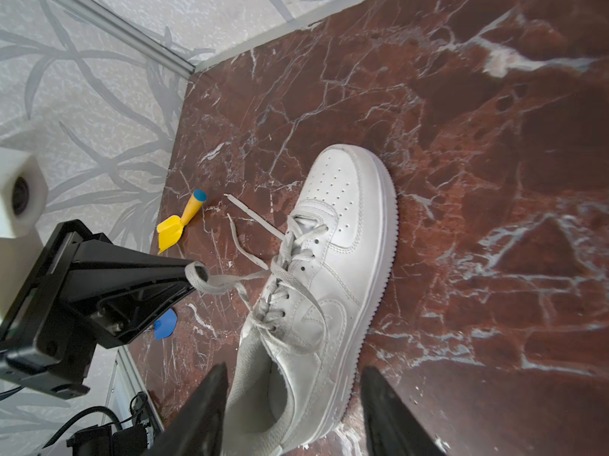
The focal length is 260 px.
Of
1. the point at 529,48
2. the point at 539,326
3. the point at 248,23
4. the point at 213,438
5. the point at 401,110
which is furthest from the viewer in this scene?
the point at 248,23

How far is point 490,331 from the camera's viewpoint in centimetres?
20.0

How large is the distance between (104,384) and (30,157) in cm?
87.0

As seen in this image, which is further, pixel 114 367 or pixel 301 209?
pixel 114 367

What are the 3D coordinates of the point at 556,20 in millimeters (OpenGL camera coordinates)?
(185, 144, -202)

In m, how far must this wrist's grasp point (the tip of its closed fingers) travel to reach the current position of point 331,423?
0.196

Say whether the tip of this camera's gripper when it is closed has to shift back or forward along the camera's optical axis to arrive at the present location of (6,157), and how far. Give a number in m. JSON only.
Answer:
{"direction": "forward", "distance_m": 0.019}

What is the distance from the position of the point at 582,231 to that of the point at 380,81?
0.700 feet

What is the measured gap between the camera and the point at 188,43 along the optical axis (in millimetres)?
591

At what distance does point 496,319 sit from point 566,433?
6.7 centimetres

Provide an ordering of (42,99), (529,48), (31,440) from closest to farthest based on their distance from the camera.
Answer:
(529,48) → (42,99) → (31,440)

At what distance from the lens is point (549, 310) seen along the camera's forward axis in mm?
182

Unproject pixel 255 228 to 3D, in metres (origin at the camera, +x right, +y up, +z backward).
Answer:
(-0.078, 0.000, -0.395)

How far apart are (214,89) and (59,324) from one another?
1.745ft

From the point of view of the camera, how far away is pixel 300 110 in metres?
0.366

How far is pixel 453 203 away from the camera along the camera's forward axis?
22.8 cm

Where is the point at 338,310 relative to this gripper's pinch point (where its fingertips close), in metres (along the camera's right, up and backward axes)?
(0.034, -0.014, -0.125)

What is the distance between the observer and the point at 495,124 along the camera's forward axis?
21.7 cm

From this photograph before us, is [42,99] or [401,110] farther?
[42,99]

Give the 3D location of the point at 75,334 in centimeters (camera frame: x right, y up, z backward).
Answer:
(-15.0, -6.5, -16.0)

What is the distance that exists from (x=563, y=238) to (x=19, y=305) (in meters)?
0.342

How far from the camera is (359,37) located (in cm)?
31.8

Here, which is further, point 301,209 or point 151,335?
point 151,335

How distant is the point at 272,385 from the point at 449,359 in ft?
0.530

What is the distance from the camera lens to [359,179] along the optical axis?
23.6cm

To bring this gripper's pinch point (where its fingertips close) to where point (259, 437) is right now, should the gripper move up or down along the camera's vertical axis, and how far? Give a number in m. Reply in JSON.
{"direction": "down", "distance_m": 0.105}

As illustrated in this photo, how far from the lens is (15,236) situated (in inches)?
4.55
